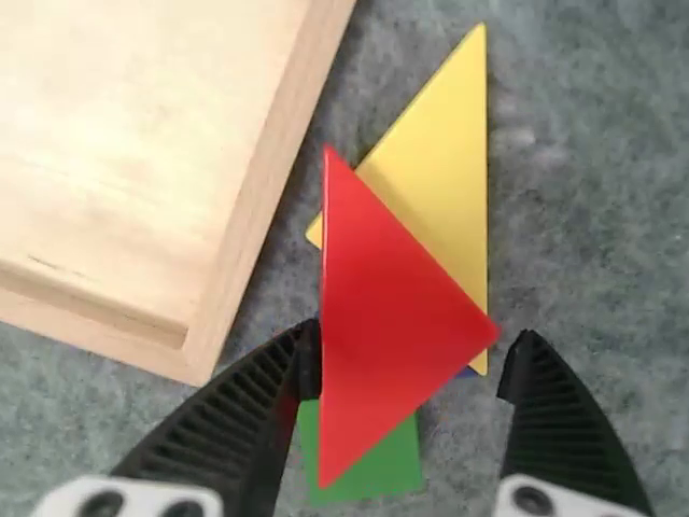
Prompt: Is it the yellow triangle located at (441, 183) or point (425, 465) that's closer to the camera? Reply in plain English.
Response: It's the yellow triangle located at (441, 183).

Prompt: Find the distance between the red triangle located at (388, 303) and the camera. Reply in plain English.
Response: I'd say 13.0 centimeters.

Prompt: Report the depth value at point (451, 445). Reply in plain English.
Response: 16.3 centimeters.

